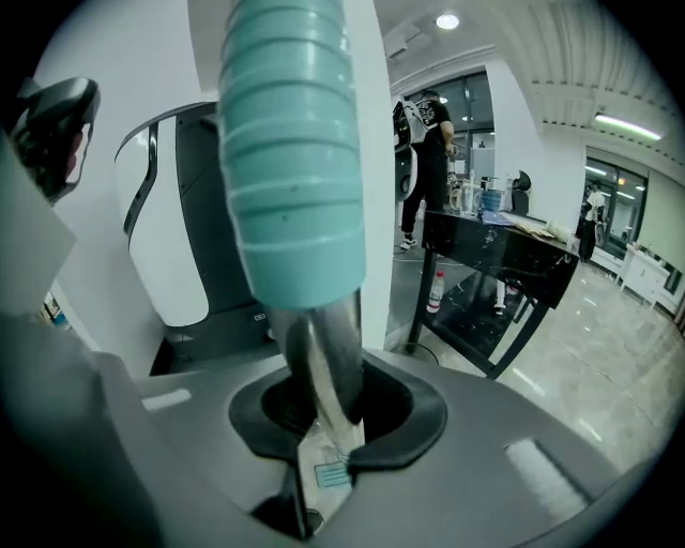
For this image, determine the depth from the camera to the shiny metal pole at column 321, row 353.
Approx. 6.5cm

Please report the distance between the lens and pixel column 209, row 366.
Approx. 53.5cm

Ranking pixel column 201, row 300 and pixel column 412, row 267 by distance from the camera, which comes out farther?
Pixel column 412, row 267

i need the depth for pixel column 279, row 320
Approx. 6.4cm

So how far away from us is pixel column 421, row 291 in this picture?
Approx. 64.7cm

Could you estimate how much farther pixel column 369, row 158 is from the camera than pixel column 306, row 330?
Approx. 8.9cm

